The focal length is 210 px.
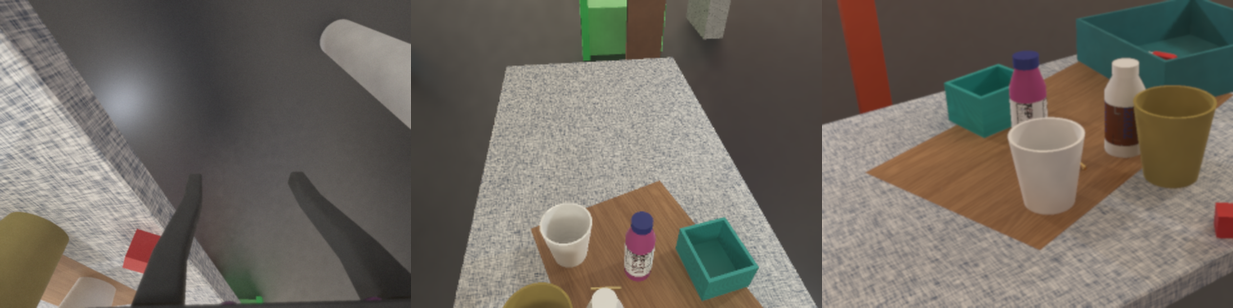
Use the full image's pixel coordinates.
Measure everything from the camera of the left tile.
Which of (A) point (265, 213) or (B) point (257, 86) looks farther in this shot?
(A) point (265, 213)

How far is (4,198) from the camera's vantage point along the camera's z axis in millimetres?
186

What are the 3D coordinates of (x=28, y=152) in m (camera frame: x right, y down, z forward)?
(-0.119, -0.001, 0.143)

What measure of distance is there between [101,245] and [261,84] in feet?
2.207

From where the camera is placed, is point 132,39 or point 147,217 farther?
point 132,39

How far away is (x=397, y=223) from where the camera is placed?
1.067 meters

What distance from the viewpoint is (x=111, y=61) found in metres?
0.745

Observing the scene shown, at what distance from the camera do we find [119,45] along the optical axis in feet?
2.318

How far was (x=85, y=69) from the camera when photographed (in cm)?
77.6

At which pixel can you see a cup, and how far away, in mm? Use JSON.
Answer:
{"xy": [27, 258], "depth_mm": 174}

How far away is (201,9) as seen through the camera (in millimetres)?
611

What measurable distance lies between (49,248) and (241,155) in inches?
31.50

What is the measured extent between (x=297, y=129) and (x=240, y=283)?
1.558m

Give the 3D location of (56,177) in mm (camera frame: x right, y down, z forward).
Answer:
(-110, 17, 156)

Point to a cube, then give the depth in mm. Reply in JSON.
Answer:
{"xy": [140, 251], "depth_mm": 175}

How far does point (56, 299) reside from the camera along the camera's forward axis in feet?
1.294

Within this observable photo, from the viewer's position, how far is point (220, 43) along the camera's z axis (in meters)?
0.661

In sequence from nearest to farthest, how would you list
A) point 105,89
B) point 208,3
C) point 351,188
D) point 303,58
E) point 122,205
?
point 122,205 < point 208,3 < point 303,58 < point 105,89 < point 351,188

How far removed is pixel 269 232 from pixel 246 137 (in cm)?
71.3
